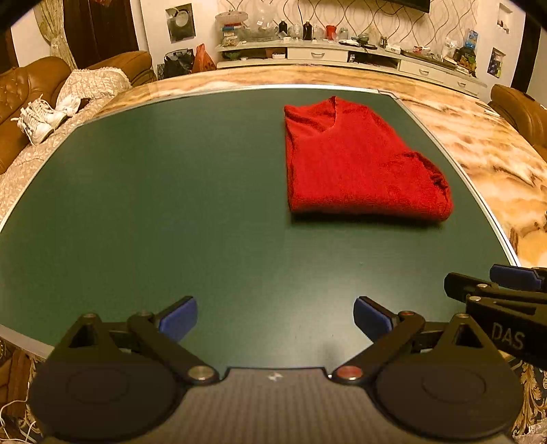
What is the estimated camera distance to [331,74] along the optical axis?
0.631m

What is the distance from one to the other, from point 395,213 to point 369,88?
0.443 m

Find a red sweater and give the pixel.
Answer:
[356, 164]

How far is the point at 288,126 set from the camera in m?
0.356

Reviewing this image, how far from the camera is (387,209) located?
24.2 centimetres

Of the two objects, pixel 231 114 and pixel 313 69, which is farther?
pixel 313 69

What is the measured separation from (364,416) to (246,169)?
12.11 inches

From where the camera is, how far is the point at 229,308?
0.207 m

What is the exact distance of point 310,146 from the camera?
30.8cm

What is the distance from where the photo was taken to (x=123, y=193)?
11.95 inches

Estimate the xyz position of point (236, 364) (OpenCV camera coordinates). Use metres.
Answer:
(-0.032, 0.100, 0.177)

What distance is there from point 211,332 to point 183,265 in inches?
2.89

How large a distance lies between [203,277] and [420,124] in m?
0.479

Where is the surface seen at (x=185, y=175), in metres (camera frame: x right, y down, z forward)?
(-0.122, -0.080, 0.317)

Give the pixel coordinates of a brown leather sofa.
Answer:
(20,95)

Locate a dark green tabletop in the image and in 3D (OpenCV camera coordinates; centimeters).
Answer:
(171,204), at (-12.7, -3.7, 28.4)

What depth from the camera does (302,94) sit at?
0.478m

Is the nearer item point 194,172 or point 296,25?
point 194,172

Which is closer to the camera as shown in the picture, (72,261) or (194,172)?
(72,261)

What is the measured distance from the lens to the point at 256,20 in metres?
1.455
